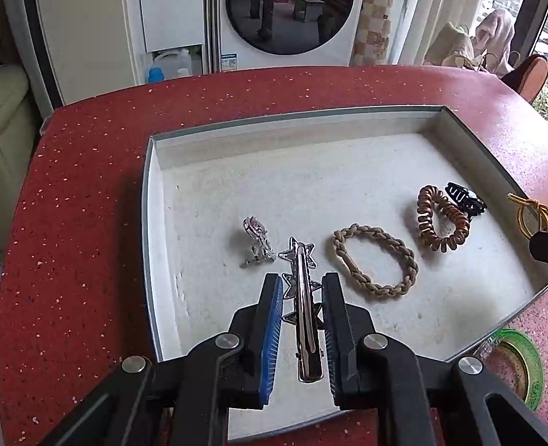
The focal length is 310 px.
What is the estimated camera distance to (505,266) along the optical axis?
0.19m

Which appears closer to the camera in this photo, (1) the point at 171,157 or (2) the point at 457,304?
(2) the point at 457,304

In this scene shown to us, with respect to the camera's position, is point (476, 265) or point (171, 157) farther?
point (171, 157)

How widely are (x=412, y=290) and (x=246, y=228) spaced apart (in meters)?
0.12

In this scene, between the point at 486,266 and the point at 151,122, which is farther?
the point at 151,122

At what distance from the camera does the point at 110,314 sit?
0.572ft

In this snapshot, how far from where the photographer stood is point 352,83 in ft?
1.15

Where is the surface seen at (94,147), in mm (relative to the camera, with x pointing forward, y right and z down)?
(268, -184, -73)

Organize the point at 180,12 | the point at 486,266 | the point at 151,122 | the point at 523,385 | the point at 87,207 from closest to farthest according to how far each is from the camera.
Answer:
the point at 523,385
the point at 486,266
the point at 87,207
the point at 151,122
the point at 180,12

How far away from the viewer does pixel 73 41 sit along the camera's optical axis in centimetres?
59.9

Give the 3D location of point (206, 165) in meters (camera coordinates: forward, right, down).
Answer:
(0.247, -0.056, -0.047)

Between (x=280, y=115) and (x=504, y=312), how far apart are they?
0.23 meters

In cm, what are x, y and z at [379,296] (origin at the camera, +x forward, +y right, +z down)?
(18.3, 6.6, 4.7)

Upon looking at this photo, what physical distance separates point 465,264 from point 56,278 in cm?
30.5

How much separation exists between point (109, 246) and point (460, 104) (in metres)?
0.45

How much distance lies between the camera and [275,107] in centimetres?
30.9

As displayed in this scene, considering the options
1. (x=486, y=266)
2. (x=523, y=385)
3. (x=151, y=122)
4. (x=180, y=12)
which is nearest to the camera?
(x=523, y=385)

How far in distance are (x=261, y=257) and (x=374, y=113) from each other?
17.0 cm

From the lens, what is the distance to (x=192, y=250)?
20.1 centimetres

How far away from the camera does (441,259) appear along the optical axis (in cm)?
19.9

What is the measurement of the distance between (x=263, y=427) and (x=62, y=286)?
0.539ft

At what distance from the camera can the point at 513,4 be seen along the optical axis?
770 millimetres

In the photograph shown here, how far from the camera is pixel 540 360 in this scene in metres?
0.14
